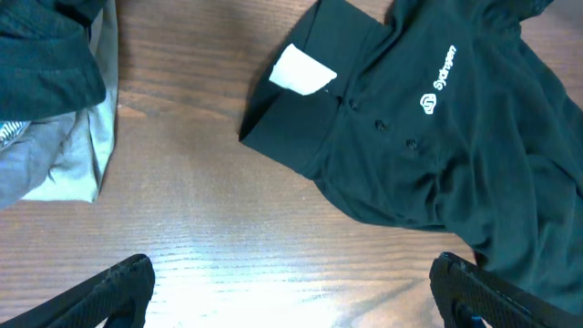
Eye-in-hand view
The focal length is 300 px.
- Tell me whether the jaws would still fall short of the grey garment at (71, 183) once pushed 60mm along their axis. Format: JSON
- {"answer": true}
- need to line the fingers up with the grey garment at (71, 183), which way, left or right? Format: JSON
- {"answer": "left"}
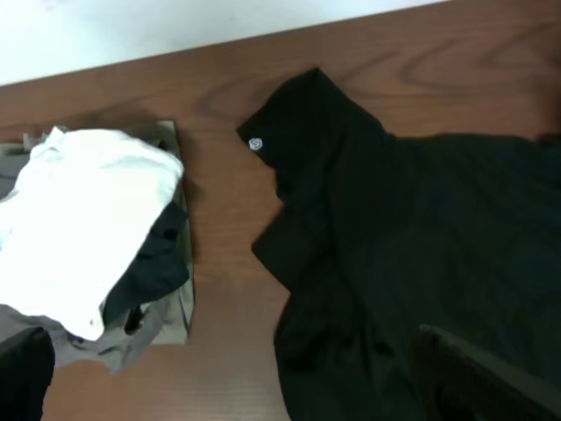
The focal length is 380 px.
- Tell me whether the jaws would still fall short of the grey garment at (118, 349) once pushed 500mm along their axis. Format: JSON
- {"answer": false}
- need to line the fingers up with the grey garment at (118, 349), which way, left or right? Format: JSON
- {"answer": "left"}
